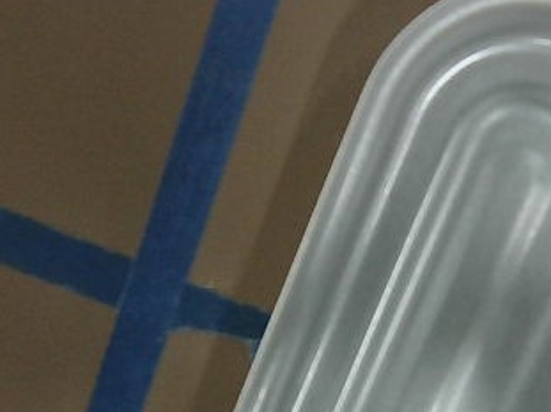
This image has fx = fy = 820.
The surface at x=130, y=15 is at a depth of 14.5 centimeters.
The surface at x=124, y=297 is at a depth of 15.1 centimeters.
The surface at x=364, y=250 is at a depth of 14.2 centimeters.
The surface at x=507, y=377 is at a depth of 14.1 centimeters.
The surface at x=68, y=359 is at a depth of 15.4 centimeters.
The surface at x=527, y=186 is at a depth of 13.6 centimeters.
